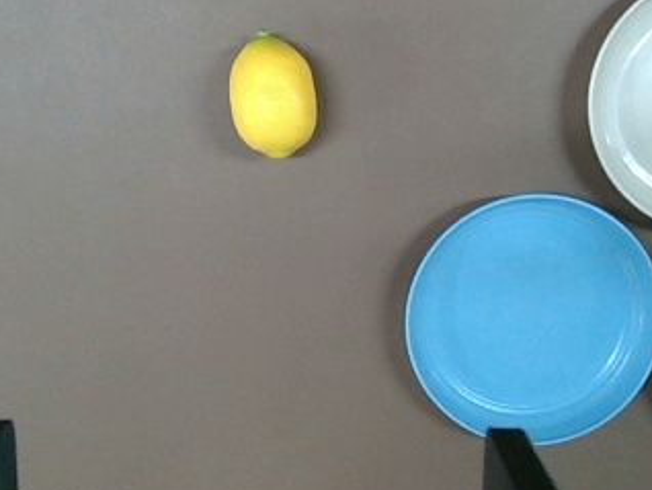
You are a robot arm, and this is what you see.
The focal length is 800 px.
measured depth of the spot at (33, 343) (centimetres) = 65
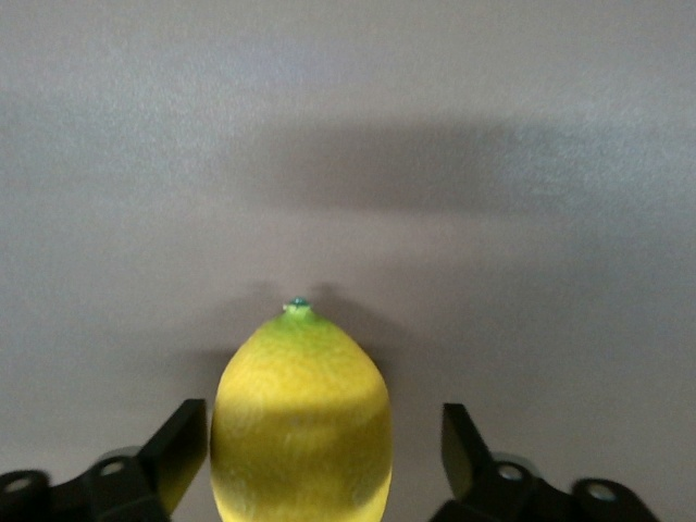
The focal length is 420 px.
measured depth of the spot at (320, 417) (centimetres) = 12
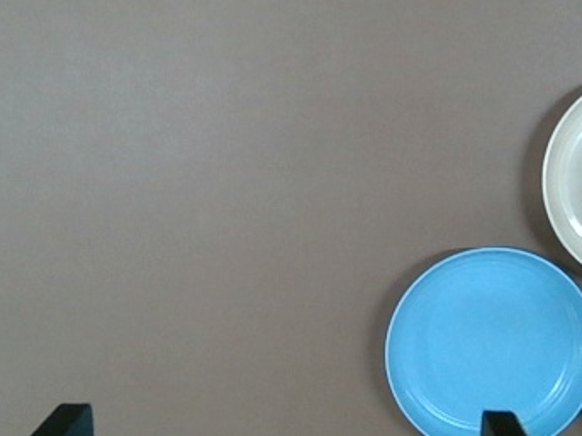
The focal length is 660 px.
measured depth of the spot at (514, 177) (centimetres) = 61
